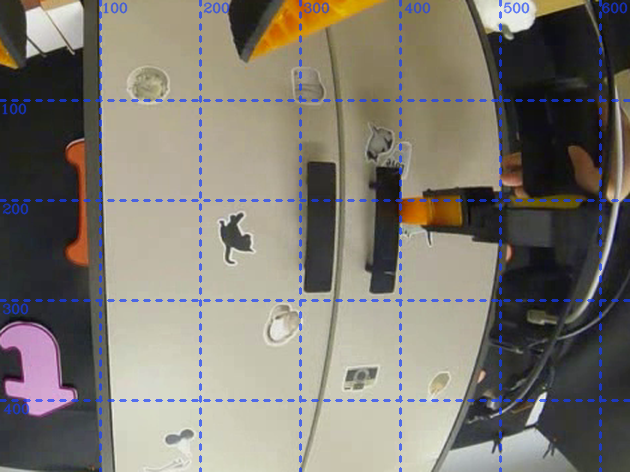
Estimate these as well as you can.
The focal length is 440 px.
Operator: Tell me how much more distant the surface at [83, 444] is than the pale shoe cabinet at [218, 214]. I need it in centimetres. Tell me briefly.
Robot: by 45.2 centimeters
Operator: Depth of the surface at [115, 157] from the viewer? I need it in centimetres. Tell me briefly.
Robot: Maybe 40.2 centimeters.
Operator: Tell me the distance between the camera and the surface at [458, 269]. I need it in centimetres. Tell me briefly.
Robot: About 56.8 centimeters from the camera.
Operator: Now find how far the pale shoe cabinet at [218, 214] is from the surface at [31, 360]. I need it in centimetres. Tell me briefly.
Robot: approx 76.0 centimeters
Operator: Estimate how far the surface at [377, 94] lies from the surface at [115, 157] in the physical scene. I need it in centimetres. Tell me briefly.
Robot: About 32.1 centimeters apart.
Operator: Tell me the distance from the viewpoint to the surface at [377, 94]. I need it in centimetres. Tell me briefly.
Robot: Close to 49.8 centimeters.
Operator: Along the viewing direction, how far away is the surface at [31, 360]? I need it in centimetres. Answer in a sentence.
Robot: The depth is 81.2 centimeters.
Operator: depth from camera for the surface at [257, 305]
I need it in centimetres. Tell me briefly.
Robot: About 47.5 centimeters from the camera.
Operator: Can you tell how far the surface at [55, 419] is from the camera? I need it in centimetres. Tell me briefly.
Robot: Around 85.8 centimeters.
